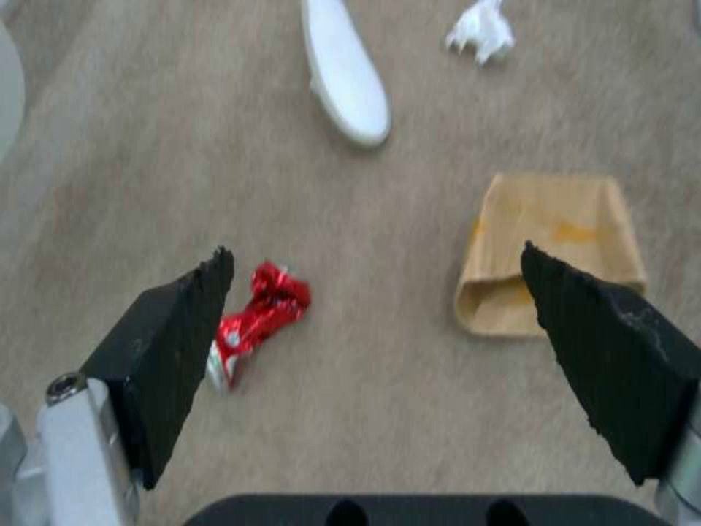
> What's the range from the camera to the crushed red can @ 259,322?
13.8 in.
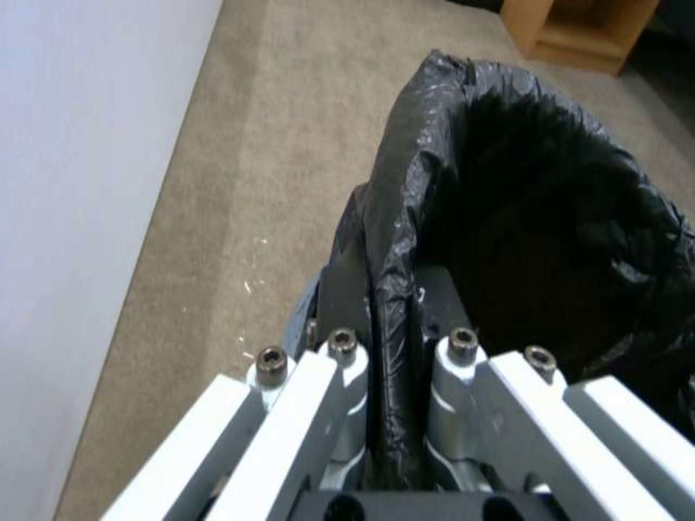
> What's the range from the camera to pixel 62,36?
15.7 in.
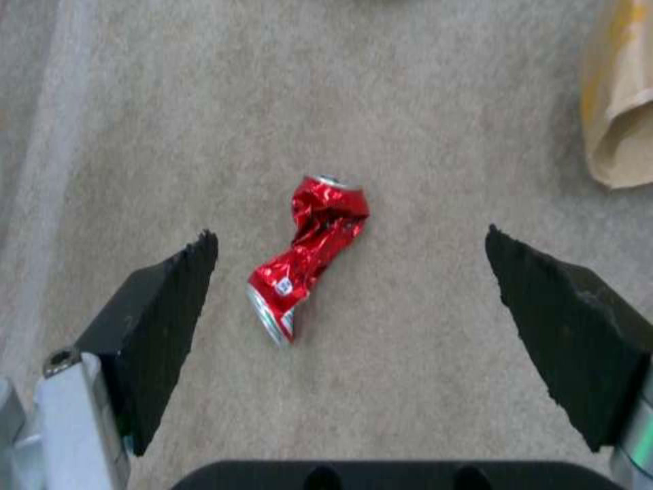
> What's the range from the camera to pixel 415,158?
11.1 in.
